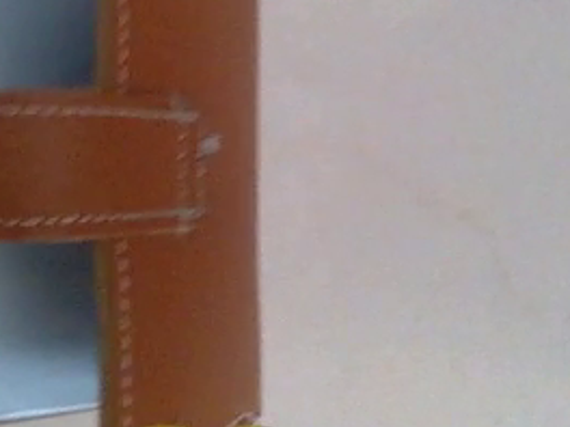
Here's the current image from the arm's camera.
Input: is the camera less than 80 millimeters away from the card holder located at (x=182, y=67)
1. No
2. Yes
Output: 1.
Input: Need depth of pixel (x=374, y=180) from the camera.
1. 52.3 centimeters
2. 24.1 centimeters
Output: 2.
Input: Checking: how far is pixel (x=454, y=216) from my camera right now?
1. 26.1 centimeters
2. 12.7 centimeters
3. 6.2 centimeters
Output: 1.
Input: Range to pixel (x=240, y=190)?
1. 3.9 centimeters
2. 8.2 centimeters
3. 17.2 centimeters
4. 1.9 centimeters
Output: 3.
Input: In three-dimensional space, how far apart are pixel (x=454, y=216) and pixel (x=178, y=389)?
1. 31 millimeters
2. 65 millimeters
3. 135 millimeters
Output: 3.
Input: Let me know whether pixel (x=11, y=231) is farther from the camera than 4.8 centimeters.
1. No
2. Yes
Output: 2.
